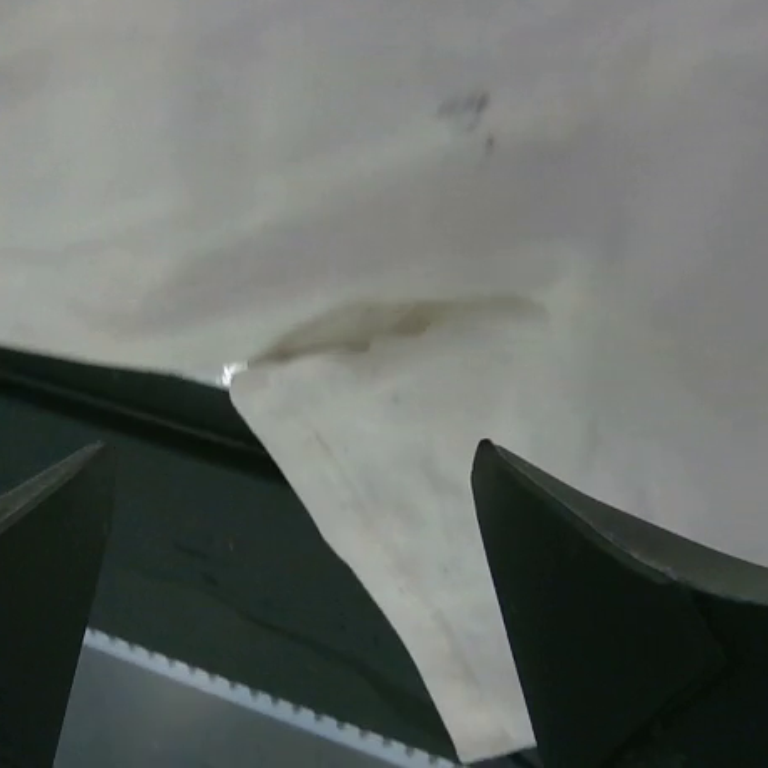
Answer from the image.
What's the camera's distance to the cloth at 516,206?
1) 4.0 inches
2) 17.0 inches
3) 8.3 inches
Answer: 3
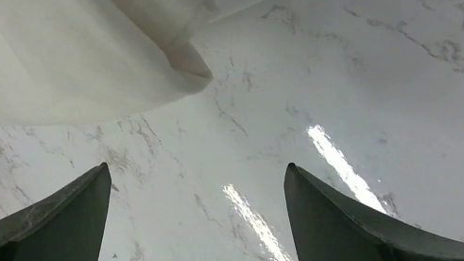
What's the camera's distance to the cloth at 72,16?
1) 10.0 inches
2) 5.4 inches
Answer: 2
